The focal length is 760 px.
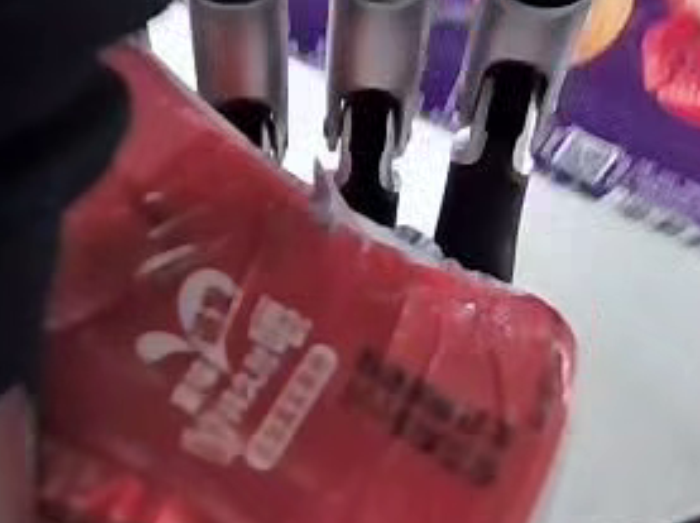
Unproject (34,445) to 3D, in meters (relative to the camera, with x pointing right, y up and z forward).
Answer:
(-0.031, -0.018, 0.072)

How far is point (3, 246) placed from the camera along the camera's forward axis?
2.17 inches

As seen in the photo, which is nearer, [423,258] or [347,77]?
[423,258]

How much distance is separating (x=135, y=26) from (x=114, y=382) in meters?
0.041

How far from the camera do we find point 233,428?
0.085 meters

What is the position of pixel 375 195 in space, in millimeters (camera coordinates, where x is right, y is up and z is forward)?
(5, 14, 163)

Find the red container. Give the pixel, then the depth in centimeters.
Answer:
(319, 433), 8.6 centimeters

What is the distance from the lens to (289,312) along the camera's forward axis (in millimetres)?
88

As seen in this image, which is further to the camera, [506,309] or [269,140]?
[269,140]

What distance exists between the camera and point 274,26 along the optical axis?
139 millimetres

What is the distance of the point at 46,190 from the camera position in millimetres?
56

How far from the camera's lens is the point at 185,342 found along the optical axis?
0.278 feet

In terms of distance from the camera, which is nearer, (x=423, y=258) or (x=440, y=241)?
(x=423, y=258)

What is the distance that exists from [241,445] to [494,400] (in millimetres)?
29

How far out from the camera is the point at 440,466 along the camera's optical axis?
8.8 cm

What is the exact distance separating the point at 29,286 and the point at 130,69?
0.041 meters

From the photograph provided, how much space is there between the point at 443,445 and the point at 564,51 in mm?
82

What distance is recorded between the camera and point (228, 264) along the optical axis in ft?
0.289
